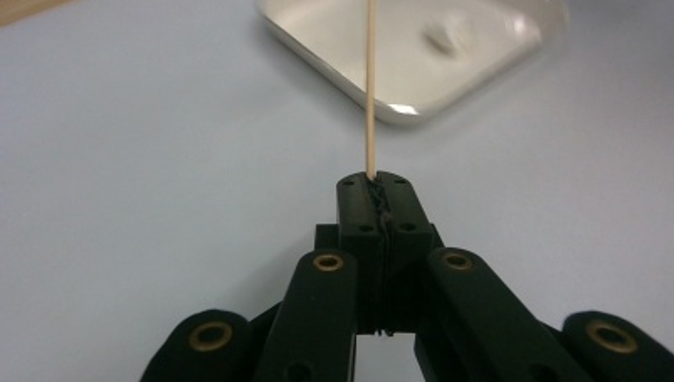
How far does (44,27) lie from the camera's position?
261 mm

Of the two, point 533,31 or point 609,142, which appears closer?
point 609,142

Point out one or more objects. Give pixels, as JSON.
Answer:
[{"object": "thin wooden skewer", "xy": [370, 83]}]

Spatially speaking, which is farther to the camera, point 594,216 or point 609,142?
point 609,142

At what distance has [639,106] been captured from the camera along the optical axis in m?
0.195

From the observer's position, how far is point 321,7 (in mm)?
254

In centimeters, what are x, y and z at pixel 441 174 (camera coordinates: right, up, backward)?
(5.0, 0.8, -17.6)

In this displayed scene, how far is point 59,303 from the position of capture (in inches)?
5.85

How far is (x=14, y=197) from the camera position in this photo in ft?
0.587

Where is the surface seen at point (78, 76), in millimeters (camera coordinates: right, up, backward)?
(-164, 72, -229)

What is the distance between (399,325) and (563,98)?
0.181m

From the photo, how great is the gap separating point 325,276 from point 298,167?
0.117 metres

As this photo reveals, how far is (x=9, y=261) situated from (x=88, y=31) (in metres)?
0.176

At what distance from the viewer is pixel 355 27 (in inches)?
9.44

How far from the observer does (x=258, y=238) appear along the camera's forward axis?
16.1cm

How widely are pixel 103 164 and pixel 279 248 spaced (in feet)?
0.356

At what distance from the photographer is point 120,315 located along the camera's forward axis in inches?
5.70
